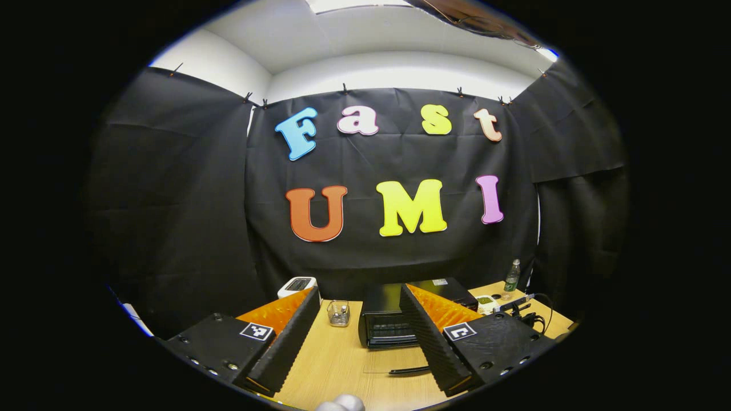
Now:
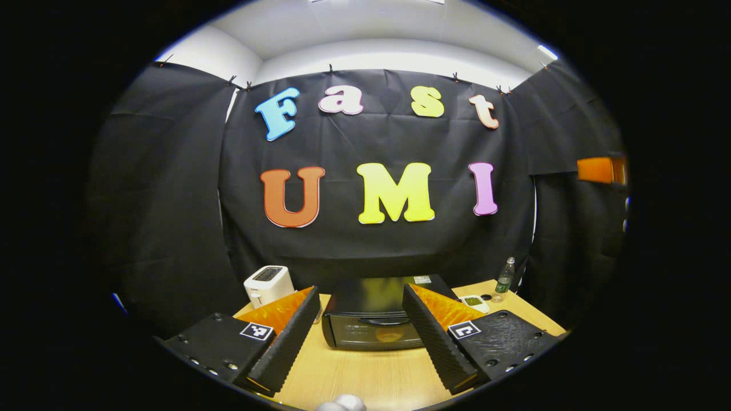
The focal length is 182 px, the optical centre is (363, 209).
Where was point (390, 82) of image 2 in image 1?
[401, 101]
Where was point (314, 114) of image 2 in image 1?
[333, 135]
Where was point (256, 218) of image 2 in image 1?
[282, 233]
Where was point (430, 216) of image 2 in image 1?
[443, 226]
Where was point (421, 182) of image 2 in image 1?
[433, 196]
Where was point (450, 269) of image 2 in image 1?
[463, 272]
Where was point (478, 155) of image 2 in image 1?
[484, 168]
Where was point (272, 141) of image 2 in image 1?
[295, 160]
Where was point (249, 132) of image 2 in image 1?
[271, 151]
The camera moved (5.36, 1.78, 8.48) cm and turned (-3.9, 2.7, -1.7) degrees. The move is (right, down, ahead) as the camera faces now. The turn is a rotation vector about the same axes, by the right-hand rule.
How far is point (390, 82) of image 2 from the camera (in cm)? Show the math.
In image 1: (401, 101)
Lens distortion: too large to triangulate
Depth by eye ~ 76.8 cm
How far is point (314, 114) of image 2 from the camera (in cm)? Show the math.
In image 1: (333, 135)
Lens distortion: too large to triangulate
Depth by eye ~ 76.6 cm
